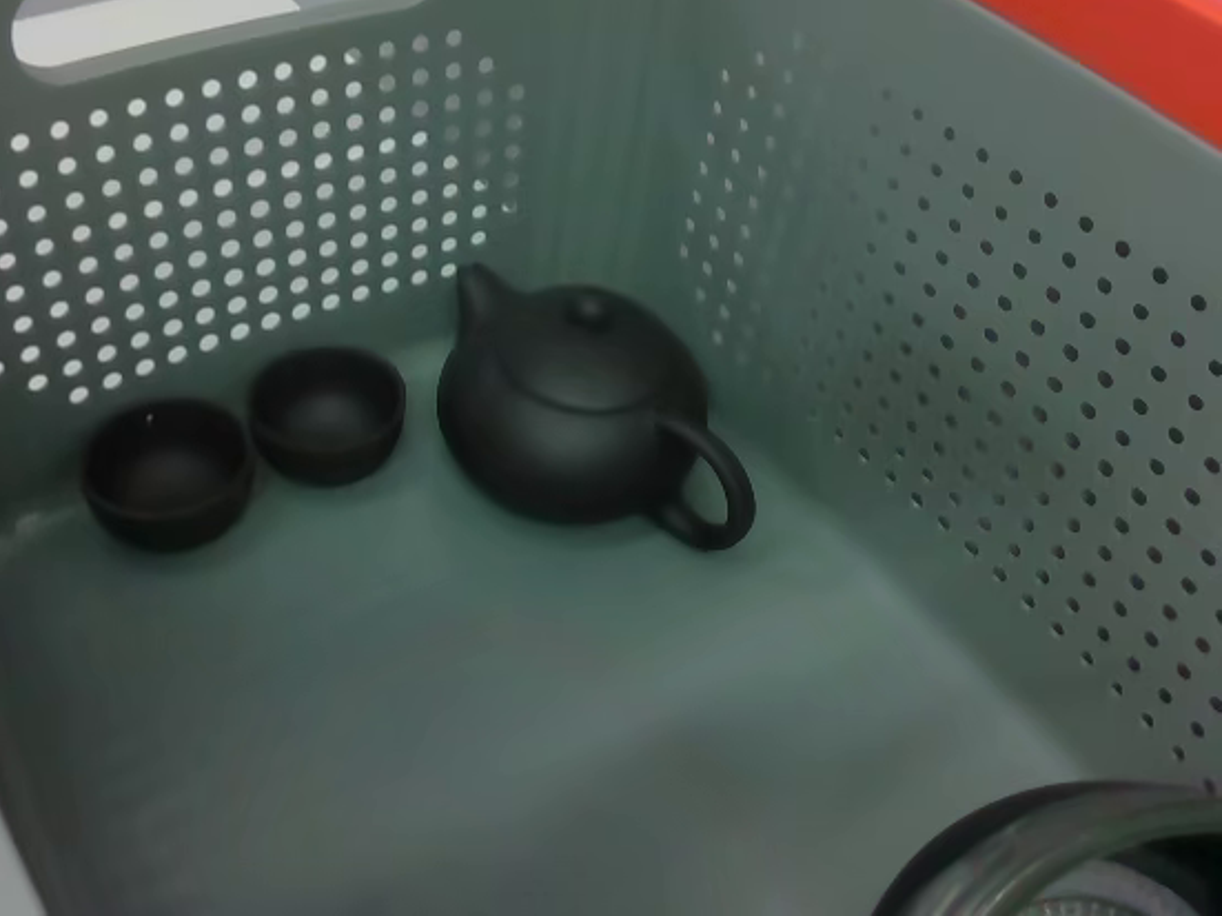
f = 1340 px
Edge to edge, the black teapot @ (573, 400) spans 8.1 cm.
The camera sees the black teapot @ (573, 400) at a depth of 38.2 cm.
